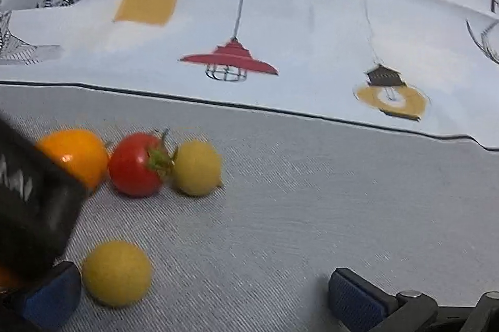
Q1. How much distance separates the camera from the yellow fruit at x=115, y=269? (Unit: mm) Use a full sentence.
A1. The depth of the yellow fruit at x=115, y=269 is 137 millimeters.

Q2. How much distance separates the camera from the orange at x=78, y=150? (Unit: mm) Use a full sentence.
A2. The depth of the orange at x=78, y=150 is 179 millimeters.

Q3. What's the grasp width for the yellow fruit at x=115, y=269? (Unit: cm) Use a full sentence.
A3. In reality, the yellow fruit at x=115, y=269 is 2.6 centimeters wide.

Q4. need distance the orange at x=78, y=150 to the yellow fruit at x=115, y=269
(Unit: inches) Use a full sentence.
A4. The actual distance between the orange at x=78, y=150 and the yellow fruit at x=115, y=269 is close to 2.7 inches.

